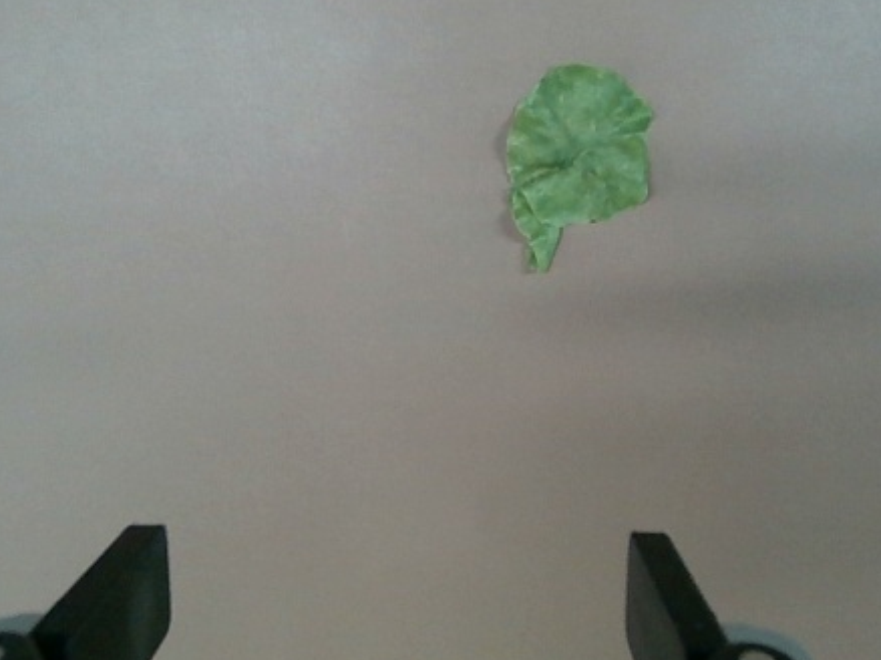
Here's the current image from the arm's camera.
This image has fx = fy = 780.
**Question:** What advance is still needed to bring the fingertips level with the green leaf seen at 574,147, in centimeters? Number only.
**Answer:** 39.7

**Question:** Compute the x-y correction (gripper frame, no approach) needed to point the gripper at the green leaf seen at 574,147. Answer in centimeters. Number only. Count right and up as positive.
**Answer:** [9.8, 11.8]

